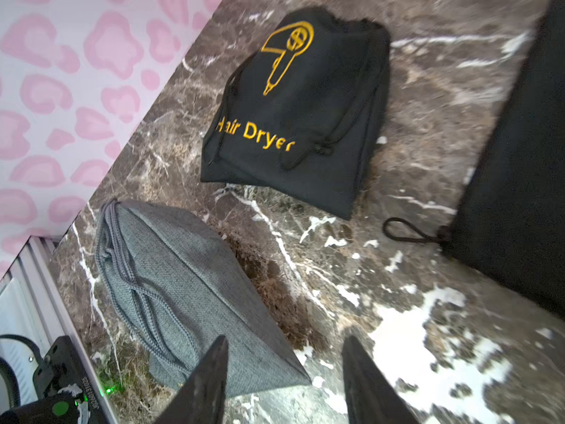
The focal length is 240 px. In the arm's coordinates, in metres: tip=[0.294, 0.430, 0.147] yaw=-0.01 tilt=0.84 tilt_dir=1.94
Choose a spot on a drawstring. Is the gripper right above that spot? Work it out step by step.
Drawstring: pixel (442, 237)
Spot straight below the gripper: (342, 316)
Error right in the image ≈ 0.087 m
Error up in the image ≈ 0.062 m
Image right, in the arm's axes = (cos(yaw), sin(yaw)) = (cos(-0.01), sin(-0.01)) = (1.000, -0.010)
Image up, in the arm's axes = (-sin(yaw), cos(yaw)) = (0.010, 1.000)
Move = error right * image right + error up * image up = 0.087 * (1.000, -0.010) + 0.062 * (0.010, 1.000) = (0.088, 0.061) m
New position = tip + move = (0.294, 0.430) + (0.088, 0.061) = (0.382, 0.491) m
Length of the move = sqrt(0.088^2 + 0.061^2) = 0.107 m
Lined up (within 0.02 m)? 0.107 >= 0.02, so no
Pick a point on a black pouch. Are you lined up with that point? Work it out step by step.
Black pouch: pixel (291, 136)
Spot straight below the gripper: (342, 316)
Error right in the image ≈ -0.027 m
Error up in the image ≈ 0.150 m
Image right, in the arm's axes = (cos(yaw), sin(yaw)) = (cos(-0.01), sin(-0.01)) = (1.000, -0.010)
Image up, in the arm's axes = (-sin(yaw), cos(yaw)) = (0.010, 1.000)
Move = error right * image right + error up * image up = -0.027 * (1.000, -0.010) + 0.150 * (0.010, 1.000) = (-0.025, 0.150) m
New position = tip + move = (0.294, 0.430) + (-0.025, 0.150) = (0.269, 0.580) m
Length of the move = sqrt((-0.025)^2 + 0.150^2) = 0.152 m
Lined up (within 0.02 m)? 0.152 >= 0.02, so no
